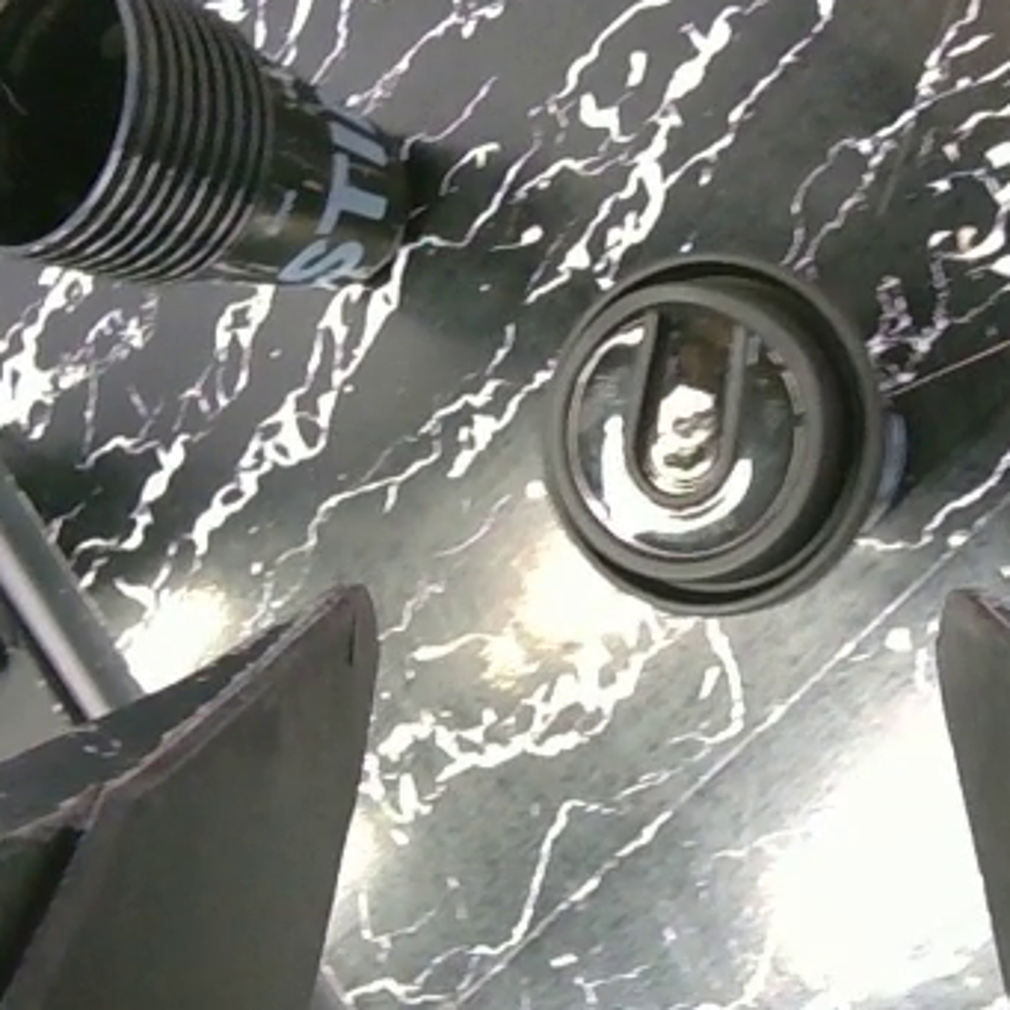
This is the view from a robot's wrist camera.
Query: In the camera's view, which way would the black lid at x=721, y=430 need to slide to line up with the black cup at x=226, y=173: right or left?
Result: left
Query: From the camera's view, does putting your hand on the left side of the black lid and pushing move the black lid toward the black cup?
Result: no
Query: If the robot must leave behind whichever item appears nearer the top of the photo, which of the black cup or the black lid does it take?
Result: the black lid
